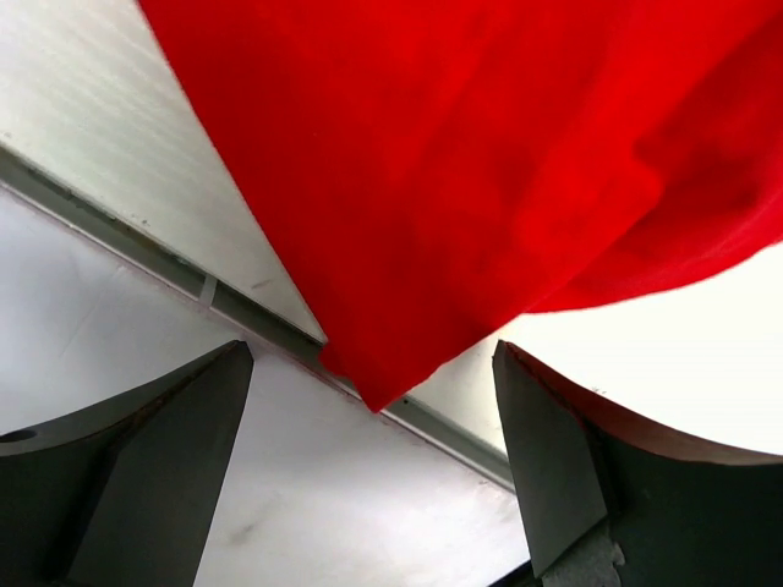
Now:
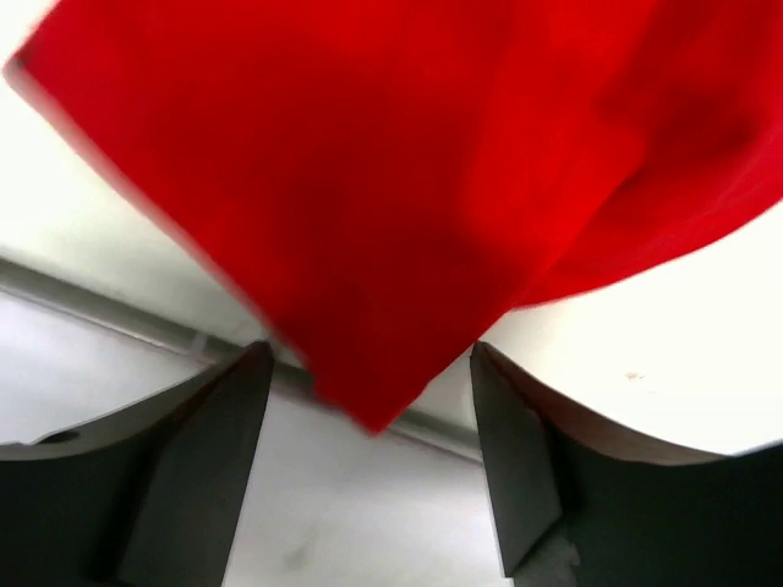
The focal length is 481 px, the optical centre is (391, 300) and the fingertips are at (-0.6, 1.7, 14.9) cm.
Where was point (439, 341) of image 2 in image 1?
[455, 332]
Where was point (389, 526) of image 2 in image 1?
[350, 508]
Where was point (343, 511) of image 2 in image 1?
[308, 490]
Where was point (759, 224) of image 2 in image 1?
[737, 272]
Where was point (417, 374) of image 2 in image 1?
[427, 360]
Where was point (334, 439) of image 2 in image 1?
[323, 413]
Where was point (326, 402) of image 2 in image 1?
[330, 373]
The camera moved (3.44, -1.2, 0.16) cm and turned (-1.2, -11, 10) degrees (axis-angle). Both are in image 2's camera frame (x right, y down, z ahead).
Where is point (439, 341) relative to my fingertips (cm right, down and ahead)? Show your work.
Same point in image 1: (455, 332)
Lens distortion: small
Corrected for the turn = (455, 332) rotated by (1.2, 11, -10) degrees = (556, 303)
Disparity in x = 556 - 439 = 117 px
Pixels from centre = 556 - 391 = 165 px
Depth = (focal length * move right - pixels from centre * move ahead) / disparity = (481 * 3.44 - 165 * 0.16) / 117 = (1654.64 - 26.4) / 117 = 1628.24 / 117 = 13.9 cm
Right of the camera = (x - centre x) * depth / focal length = (439 - 391) * 13.9 / 481 = 1.4 cm
Down from the camera = (y - centre y) * depth / focal length = (341 - 300) * 13.9 / 481 = 1.2 cm
Offset = (right, down, depth) - fingertips = (1.4, 1.2, 13.9) - (-0.6, 1.7, 14.9) = (2.0, -0.5, -1.0) cm
If I closed now, would that point be between the fingertips? maybe
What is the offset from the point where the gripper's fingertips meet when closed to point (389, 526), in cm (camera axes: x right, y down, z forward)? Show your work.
Same point in image 1: (350, 508)
Lens distortion: small
Corrected for the turn = (350, 508) rotated by (1.2, 11, -10) degrees = (478, 494)
Disparity in x = 478 - 389 = 89 px
Pixels from centre = 478 - 391 = 87 px
Depth = (focal length * move right - pixels from centre * move ahead) / disparity = (481 * 3.44 - 87 * 0.16) / 89 = (1654.64 - 13.92) / 89 = 1640.72 / 89 = 18.4 cm
Right of the camera = (x - centre x) * depth / focal length = (389 - 391) * 18.4 / 481 = -0.1 cm
Down from the camera = (y - centre y) * depth / focal length = (526 - 300) * 18.4 / 481 = 8.6 cm
Offset = (right, down, depth) - fingertips = (-0.1, 8.6, 18.4) - (-0.6, 1.7, 14.9) = (0.5, 6.9, 3.5) cm
If I closed now, would that point be between the fingertips? no
